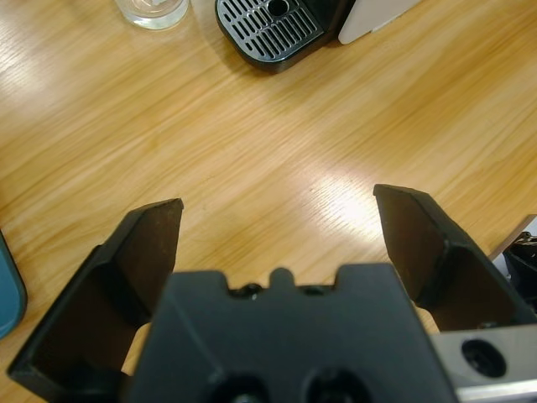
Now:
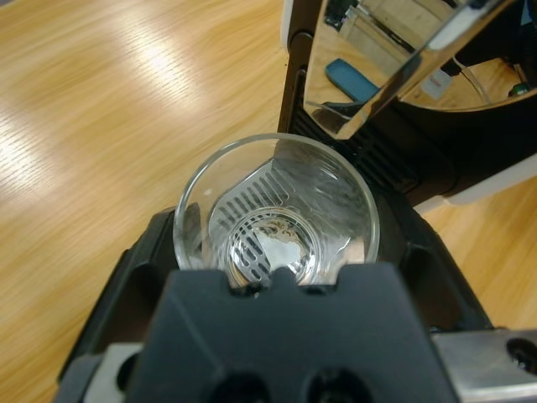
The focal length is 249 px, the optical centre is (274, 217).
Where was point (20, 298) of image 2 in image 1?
[70, 55]
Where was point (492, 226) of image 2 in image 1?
[447, 58]
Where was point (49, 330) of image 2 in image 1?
[93, 78]
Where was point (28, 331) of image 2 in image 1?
[78, 77]
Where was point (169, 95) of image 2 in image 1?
out of view
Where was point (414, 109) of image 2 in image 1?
out of view
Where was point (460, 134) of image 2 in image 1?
out of view
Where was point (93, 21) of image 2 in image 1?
out of view
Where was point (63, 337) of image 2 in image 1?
[104, 85]
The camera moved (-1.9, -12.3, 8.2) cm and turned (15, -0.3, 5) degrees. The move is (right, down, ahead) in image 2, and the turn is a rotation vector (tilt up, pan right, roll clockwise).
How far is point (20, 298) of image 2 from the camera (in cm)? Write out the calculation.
Match in image 1: (70, 55)
Lens distortion: too large to triangulate
Depth by eye ≈ 16.4 cm
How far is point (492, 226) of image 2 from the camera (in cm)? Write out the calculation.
Match in image 1: (447, 58)
Lens distortion: small
With the camera's turn undone = (447, 58) rotated by (-15, 0.3, -5) degrees = (417, 126)
Disparity in y = 126 − 226 = -100 px
Pixels from centre = 126 − 217 = -91 px
Depth = (focal length × move down − pixels from centre × move ahead) / disparity = (249 × (-12.3) − (-91) × 8.2) / (-100) = (-3062.7 − (-746.2)) / (-100) = -2316.5 / (-100) = 23.2 cm
